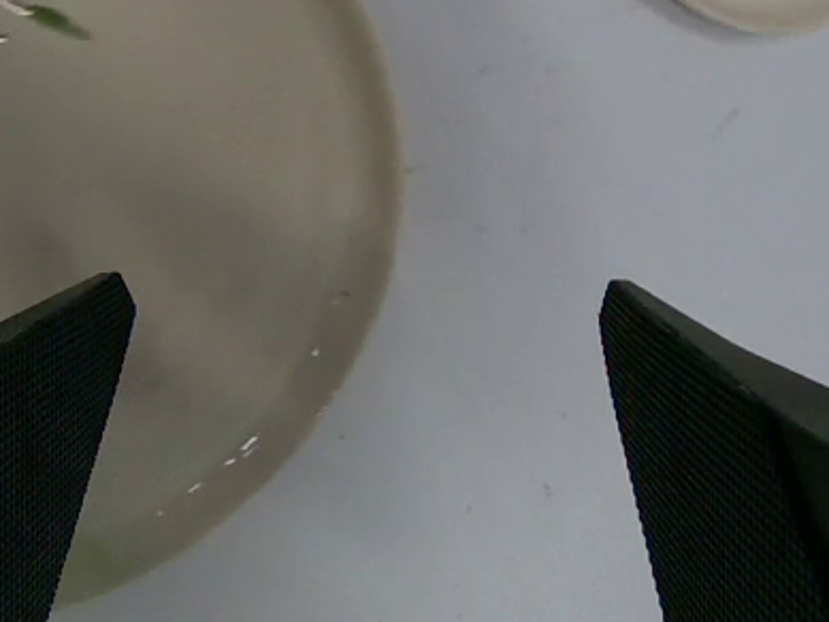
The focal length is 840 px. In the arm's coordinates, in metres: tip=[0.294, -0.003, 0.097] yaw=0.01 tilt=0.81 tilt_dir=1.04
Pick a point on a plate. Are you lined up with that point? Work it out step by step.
Plate: at (39, 47)
Going straight down, the gripper lands at: (227, 199)
Gap right in the image ≈ -0.044 m
Gap up in the image ≈ 0.039 m
Image right, in the arm's axes = (cos(yaw), sin(yaw)) = (cos(0.01), sin(0.01)) = (1.000, 0.010)
Image up, in the arm's axes = (-sin(yaw), cos(yaw)) = (-0.010, 1.000)
Move = gap right · image right + gap up · image up = -0.044 · (1.000, 0.010) + 0.039 · (-0.010, 1.000) = (-0.044, 0.039) m
Goal = tip + move = (0.294, -0.003) + (-0.044, 0.039) = (0.250, 0.036) m
Length of the move = √((-0.044)² + 0.039²) = 0.059 m
Lined up (within 0.02 m)? 0.059 ≥ 0.02, so no
